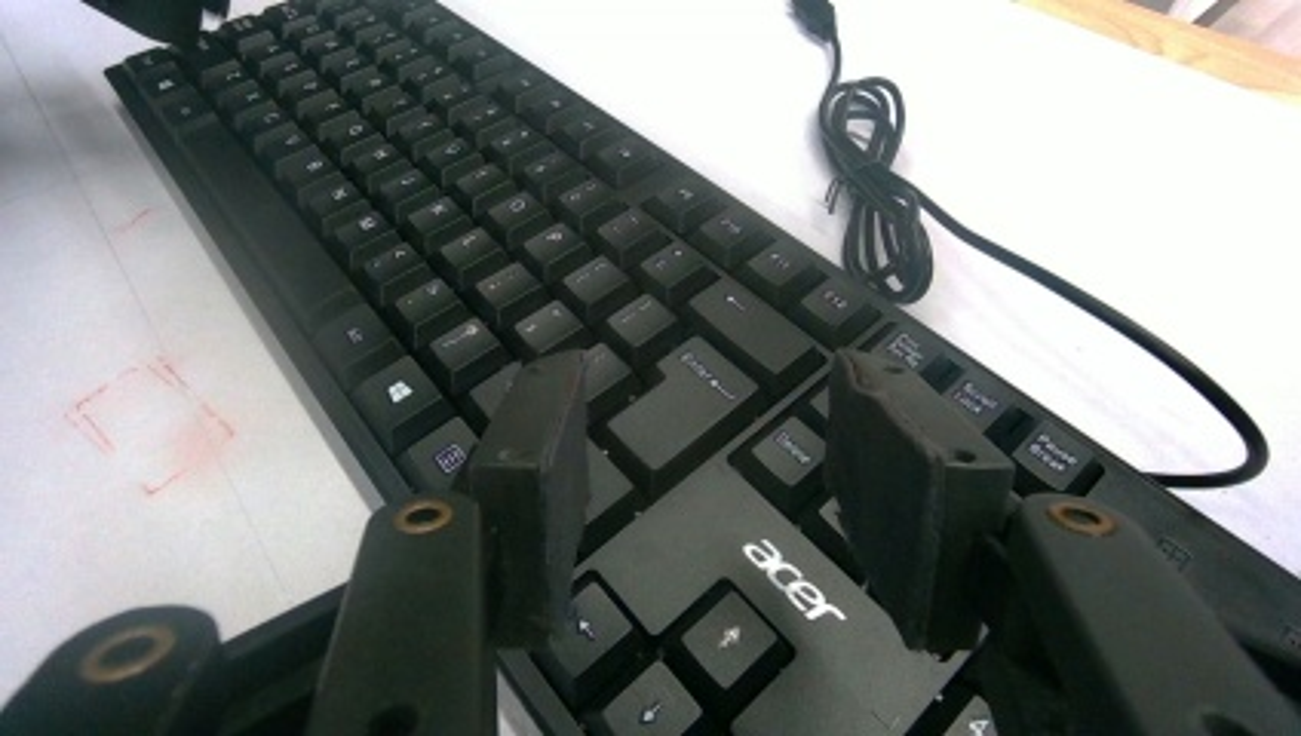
1. What translation vector, in mm, points from the camera to the Shift key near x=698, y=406? Axes: x right, y down, z forward.
(11, 9, 153)
